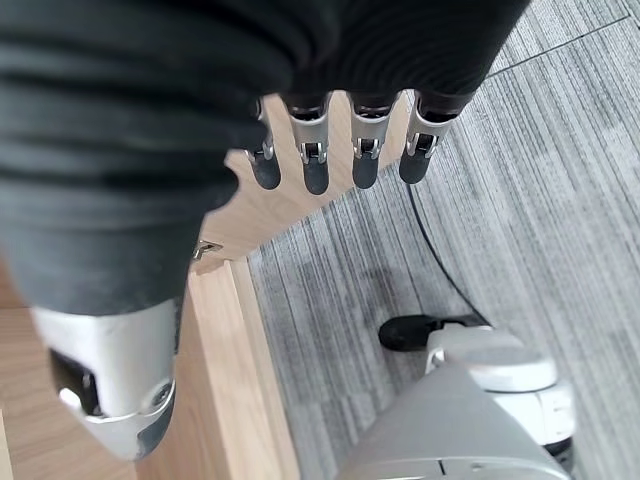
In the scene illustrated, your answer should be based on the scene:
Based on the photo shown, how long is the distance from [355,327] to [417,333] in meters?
0.121

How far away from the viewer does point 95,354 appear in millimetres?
69

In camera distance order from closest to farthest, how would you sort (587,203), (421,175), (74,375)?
1. (74,375)
2. (421,175)
3. (587,203)

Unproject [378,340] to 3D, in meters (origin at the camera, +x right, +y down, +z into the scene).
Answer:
(0.148, 0.168, 0.626)

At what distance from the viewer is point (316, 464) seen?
65.1cm

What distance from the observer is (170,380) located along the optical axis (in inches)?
3.74

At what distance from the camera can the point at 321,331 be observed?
66.7cm

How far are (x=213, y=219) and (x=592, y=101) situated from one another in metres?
0.664

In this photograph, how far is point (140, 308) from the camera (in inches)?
2.66

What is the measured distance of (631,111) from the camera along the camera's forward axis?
1.678 feet

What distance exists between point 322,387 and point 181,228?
660mm

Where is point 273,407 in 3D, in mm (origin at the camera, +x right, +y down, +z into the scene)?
(-62, 309, 645)

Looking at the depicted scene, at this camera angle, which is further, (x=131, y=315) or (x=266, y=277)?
(x=266, y=277)

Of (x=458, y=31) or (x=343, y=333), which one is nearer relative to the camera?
(x=458, y=31)

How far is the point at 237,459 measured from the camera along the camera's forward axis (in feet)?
2.053

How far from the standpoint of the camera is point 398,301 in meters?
0.616

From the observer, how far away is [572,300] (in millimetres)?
523

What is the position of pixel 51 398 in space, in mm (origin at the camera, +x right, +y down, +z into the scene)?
(-456, 258, 572)

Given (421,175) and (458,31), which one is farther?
(421,175)

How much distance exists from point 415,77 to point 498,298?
0.588 metres

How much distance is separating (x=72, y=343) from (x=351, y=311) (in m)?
0.607

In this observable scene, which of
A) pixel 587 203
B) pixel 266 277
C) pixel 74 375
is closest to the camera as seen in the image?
pixel 74 375

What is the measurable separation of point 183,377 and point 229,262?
26.4cm
